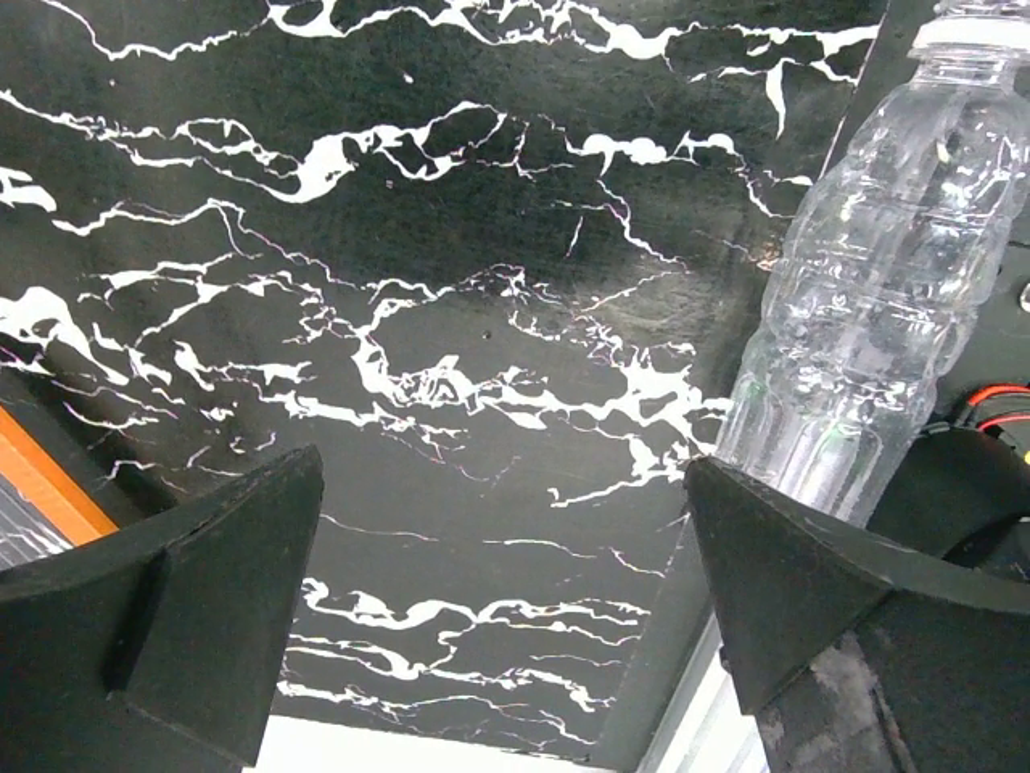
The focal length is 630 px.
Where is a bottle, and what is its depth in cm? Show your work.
Position in the image: (881, 281)
Edges: (804, 198), (990, 287)
Apparent size = sqrt((990 - 804)**2 + (287 - 198)**2) = 206 px
Real size ~ 6.2 cm
Distance = focal length * real size / apparent size = 630 * 6.2 / 206 = 19.0 cm
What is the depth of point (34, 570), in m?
0.074
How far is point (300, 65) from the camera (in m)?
0.209
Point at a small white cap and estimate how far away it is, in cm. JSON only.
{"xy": [959, 31], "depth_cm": 17.5}
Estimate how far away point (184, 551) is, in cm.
8.7
